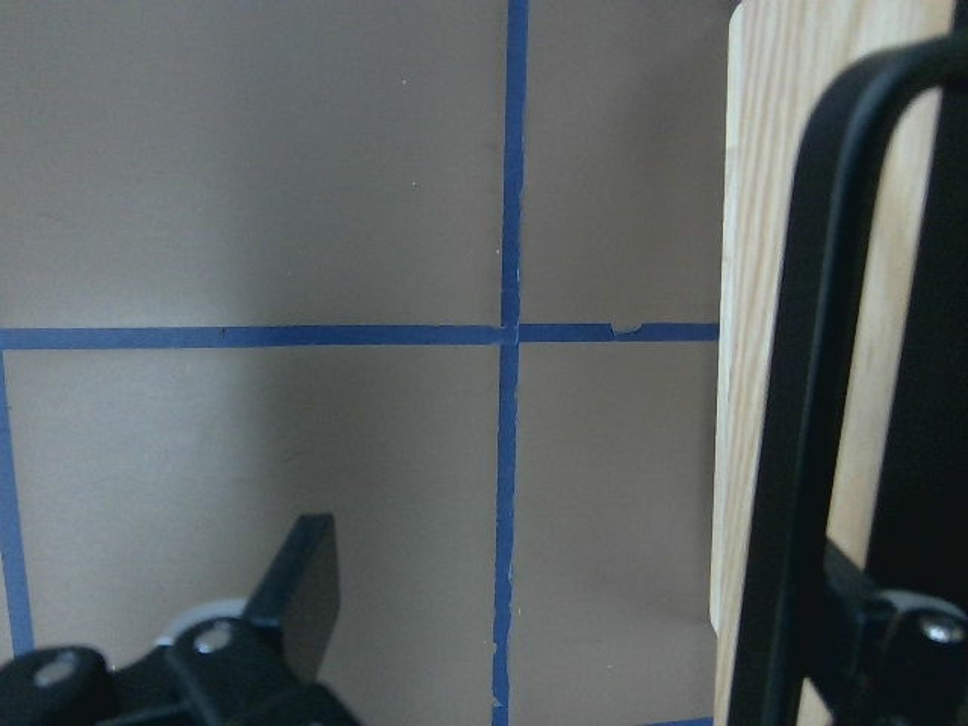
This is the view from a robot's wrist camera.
Operator: Q: lateral offset of the handle at (817, 378) from the end effector's fingertips. (Unit: cm)
Robot: 3.7 cm right
Operator: what is distance of the handle at (817, 378) to the camera
(Unit: cm)
Robot: 10.4 cm
